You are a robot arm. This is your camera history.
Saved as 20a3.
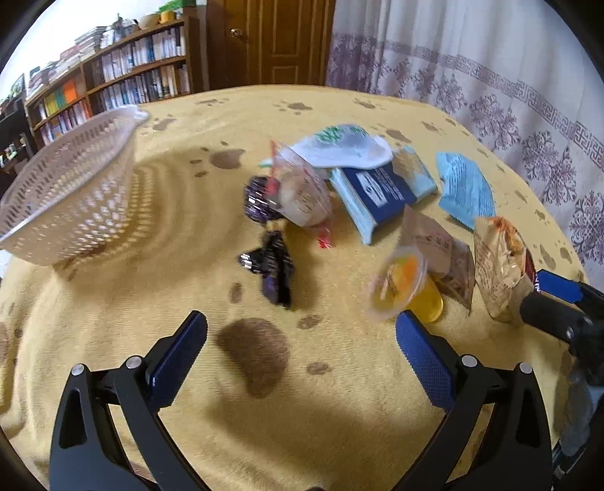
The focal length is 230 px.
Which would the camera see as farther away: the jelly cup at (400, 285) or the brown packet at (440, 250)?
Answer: brown packet
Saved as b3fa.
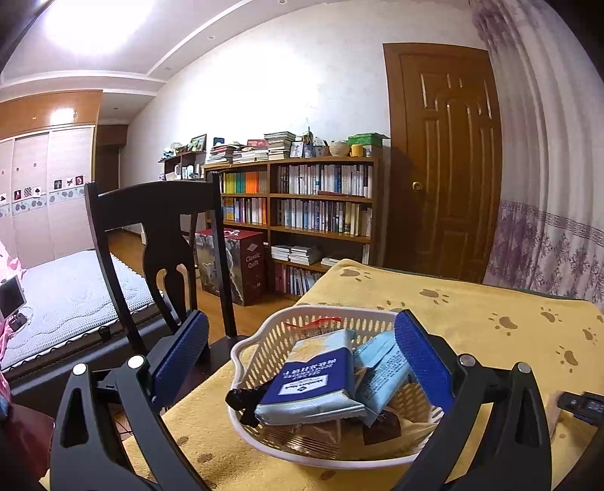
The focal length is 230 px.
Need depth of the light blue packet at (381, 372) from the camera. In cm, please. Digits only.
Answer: 15
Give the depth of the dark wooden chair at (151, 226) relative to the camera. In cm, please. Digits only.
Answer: 50
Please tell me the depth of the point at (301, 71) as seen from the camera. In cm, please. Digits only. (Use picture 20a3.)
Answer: 125
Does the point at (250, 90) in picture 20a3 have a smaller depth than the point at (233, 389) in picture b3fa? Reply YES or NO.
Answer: NO.
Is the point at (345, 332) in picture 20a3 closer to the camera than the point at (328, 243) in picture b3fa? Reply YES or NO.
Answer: YES.
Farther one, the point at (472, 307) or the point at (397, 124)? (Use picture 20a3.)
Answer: point at (397, 124)
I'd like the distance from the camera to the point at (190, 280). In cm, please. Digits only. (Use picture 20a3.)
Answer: 14
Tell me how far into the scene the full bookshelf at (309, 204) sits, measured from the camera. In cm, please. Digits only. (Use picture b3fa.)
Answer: 169
